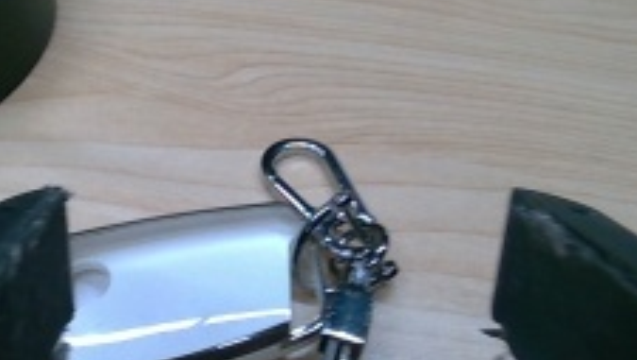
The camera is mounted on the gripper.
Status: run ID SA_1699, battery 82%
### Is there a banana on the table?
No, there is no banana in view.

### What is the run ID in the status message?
The run ID is SA_1699.

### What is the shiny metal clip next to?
The metal clip is next to a smooth white object with a dark edge.

### Am I right that the fob at (x=185, y=301) is closer to the camera than the surface at (x=482, y=131), or not?
Yep

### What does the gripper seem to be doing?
Reaching to pick up keys

